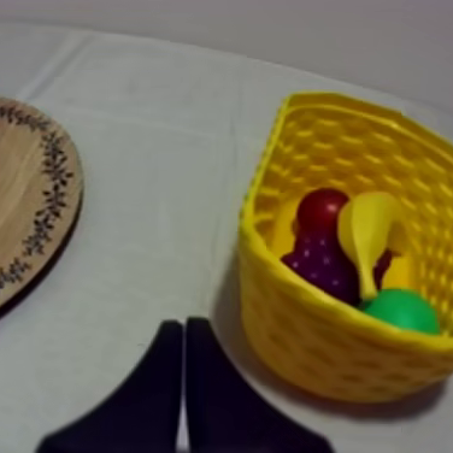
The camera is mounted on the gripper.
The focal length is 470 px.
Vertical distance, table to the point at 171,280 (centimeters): 0
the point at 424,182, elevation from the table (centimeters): 6
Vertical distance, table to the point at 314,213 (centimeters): 3
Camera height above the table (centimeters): 27
